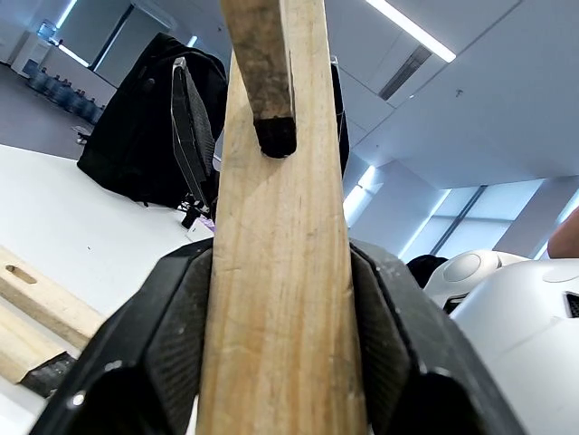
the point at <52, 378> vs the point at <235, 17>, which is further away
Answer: point at <52, 378>
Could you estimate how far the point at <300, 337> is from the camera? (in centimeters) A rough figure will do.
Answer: 7
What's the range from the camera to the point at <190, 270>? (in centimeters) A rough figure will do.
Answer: 7
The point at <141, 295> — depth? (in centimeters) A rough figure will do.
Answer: 6
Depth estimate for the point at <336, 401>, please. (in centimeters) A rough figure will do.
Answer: 6
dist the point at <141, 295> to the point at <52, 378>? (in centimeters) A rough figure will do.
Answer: 23
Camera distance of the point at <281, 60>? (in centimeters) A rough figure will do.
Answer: 7
